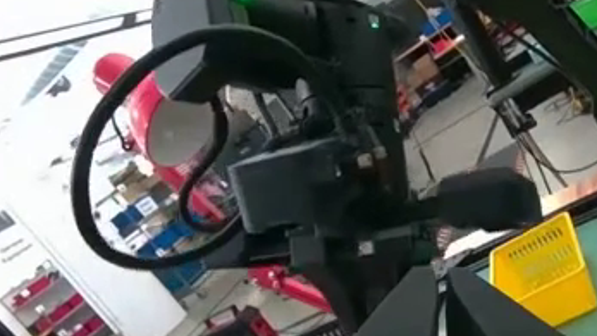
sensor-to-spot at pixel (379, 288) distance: 284 mm
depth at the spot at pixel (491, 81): 1074 mm
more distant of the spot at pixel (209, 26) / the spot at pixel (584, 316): the spot at pixel (584, 316)
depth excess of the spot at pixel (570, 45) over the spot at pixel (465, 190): 283 mm
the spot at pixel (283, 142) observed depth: 298 mm
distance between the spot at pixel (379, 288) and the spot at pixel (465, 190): 68 mm
